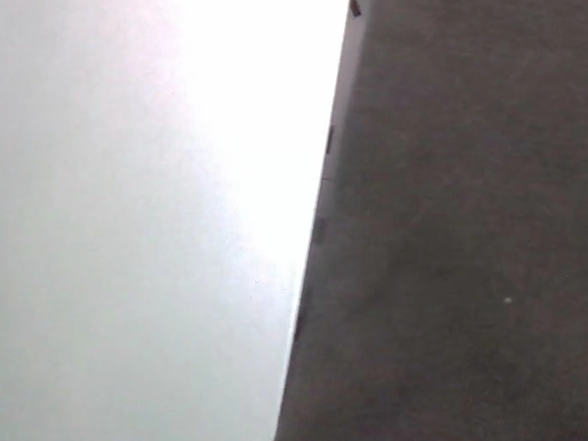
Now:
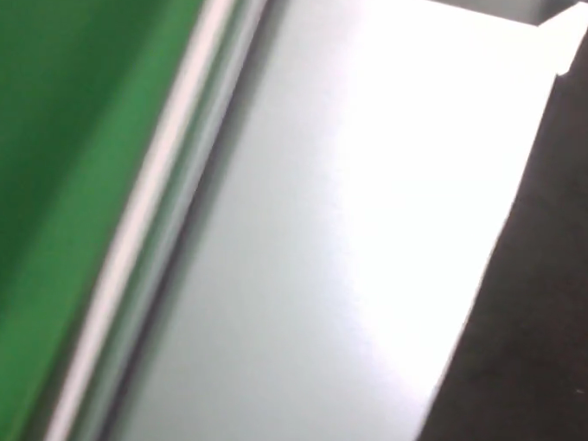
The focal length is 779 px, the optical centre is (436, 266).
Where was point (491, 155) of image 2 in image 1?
out of view
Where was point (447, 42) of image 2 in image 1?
out of view
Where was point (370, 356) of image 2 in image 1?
[191, 293]
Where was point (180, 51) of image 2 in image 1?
out of view
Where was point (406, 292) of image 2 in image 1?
[226, 194]
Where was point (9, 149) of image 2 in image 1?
out of view
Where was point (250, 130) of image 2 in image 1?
out of view
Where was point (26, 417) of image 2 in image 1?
out of view
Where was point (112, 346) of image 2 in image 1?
out of view
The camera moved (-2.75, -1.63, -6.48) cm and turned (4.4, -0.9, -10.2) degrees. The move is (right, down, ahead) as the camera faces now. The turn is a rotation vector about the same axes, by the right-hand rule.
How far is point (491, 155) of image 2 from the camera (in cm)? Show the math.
Same point in image 1: out of view, so can't triangulate
Estimated depth ≈ 21.9 cm
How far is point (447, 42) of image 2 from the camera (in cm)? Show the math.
Same point in image 1: out of view, so can't triangulate
Estimated depth ≈ 22.7 cm
